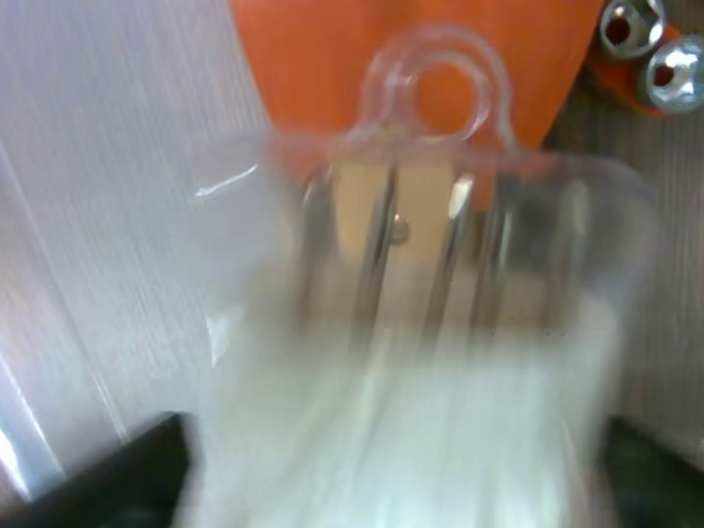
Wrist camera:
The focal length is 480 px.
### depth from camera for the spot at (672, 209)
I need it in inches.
5.2 in.

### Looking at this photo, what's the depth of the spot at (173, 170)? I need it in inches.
6.6 in.

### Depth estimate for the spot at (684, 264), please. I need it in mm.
137 mm.

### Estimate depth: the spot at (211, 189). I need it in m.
0.167 m.

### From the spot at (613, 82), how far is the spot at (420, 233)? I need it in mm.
65 mm.

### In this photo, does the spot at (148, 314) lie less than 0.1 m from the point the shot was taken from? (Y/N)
N.

